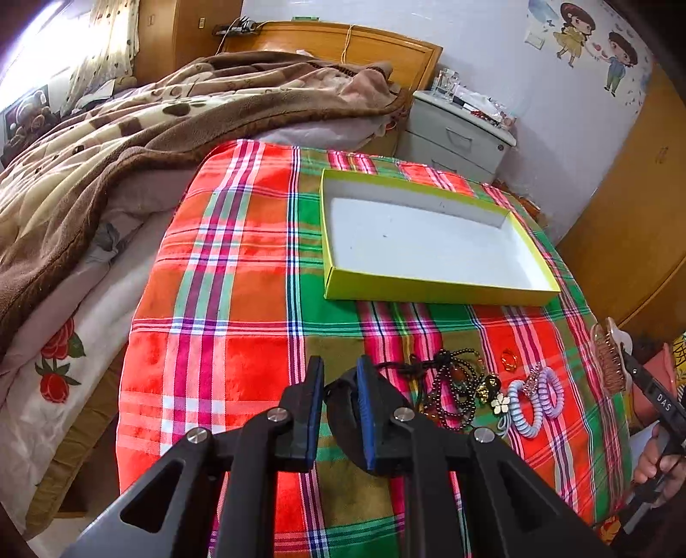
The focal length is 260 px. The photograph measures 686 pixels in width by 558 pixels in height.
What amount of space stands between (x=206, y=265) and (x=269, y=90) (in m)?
0.862

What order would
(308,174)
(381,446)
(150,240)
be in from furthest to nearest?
(150,240) → (308,174) → (381,446)

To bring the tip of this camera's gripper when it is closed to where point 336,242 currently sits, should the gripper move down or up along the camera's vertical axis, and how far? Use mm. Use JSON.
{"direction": "up", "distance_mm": 83}

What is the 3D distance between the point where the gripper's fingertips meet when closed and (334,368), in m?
0.038

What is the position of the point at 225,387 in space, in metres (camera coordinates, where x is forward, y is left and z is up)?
(0.144, 0.070, -0.056)

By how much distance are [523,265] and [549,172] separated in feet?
3.912

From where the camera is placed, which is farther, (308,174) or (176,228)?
(308,174)

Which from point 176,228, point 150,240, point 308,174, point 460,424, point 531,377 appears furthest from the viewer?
point 150,240

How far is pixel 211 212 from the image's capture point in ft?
0.745

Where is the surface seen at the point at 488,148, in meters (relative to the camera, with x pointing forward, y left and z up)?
(0.711, -0.521, 0.512)

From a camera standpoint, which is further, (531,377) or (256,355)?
(531,377)

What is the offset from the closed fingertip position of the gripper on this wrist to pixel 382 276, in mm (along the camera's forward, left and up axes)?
(50, -30, 48)

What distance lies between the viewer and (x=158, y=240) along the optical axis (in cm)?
33.7

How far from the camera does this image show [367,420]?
0.243 feet

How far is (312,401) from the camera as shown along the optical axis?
0.082 meters

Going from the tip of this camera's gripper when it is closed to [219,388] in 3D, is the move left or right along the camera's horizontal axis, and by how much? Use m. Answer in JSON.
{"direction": "left", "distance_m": 0.073}

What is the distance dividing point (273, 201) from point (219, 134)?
0.270 m

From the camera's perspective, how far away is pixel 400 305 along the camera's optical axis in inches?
8.34

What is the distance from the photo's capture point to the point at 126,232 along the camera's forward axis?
0.295 meters

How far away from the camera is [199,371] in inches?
5.68

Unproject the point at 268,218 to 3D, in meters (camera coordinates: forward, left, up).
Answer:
(0.240, 0.068, 0.074)

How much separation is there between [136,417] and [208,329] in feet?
0.265

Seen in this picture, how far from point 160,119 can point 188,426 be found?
72.8 centimetres

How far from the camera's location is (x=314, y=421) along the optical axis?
7.4cm

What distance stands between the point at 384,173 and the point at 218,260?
257mm

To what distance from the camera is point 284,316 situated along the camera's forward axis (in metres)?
0.182

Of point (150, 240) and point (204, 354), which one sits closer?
point (204, 354)
